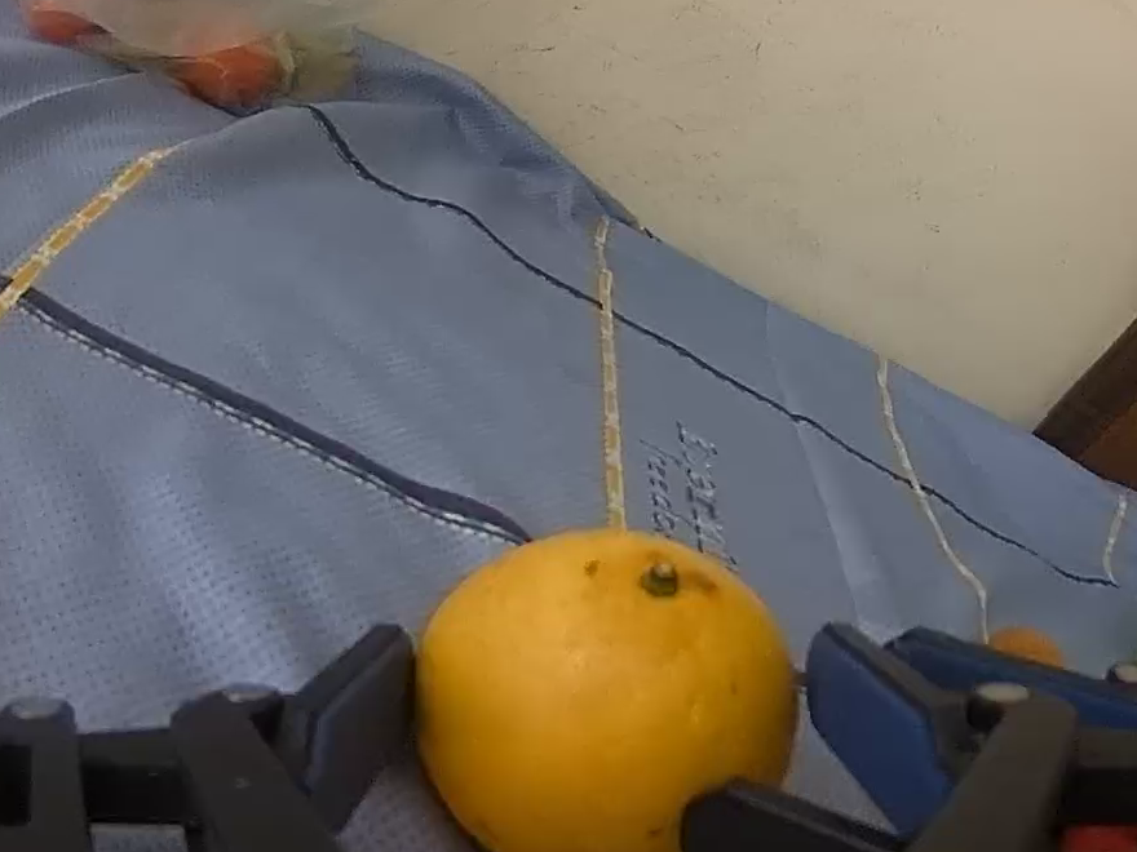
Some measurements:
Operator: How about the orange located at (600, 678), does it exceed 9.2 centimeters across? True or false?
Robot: False.
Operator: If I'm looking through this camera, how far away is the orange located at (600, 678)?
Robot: It's about 13.0 centimeters away.
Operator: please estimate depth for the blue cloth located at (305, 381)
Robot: About 21.3 centimeters.
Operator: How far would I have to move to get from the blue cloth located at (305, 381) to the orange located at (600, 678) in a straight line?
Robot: That's roughly 11.7 centimeters.
